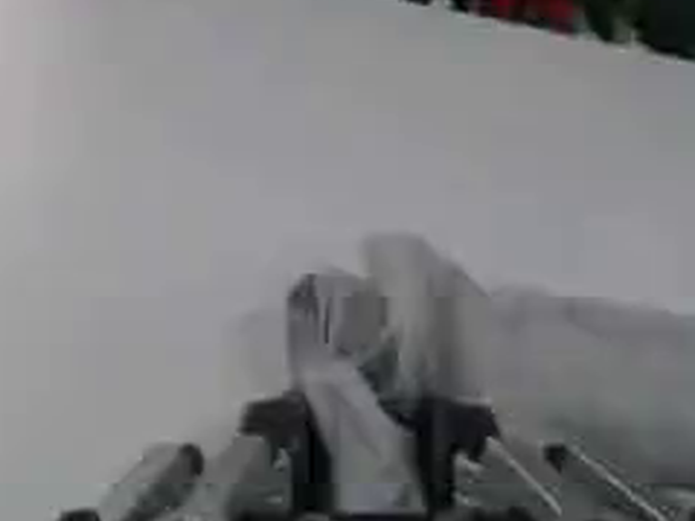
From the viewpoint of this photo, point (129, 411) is 22.4cm away.
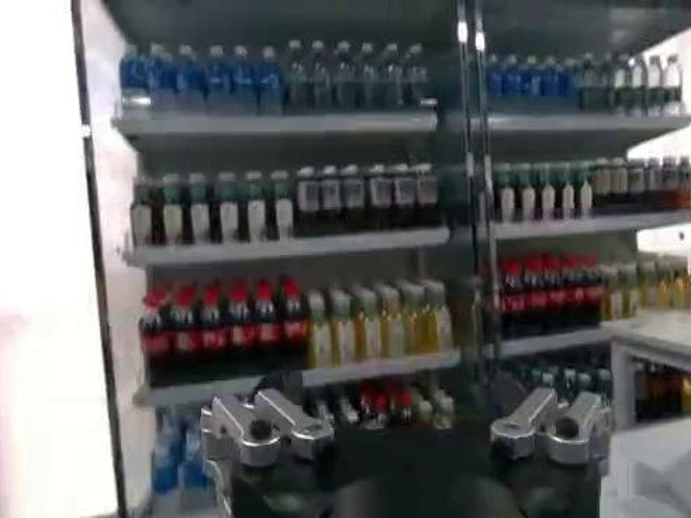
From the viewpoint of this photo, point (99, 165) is 110.9cm away.
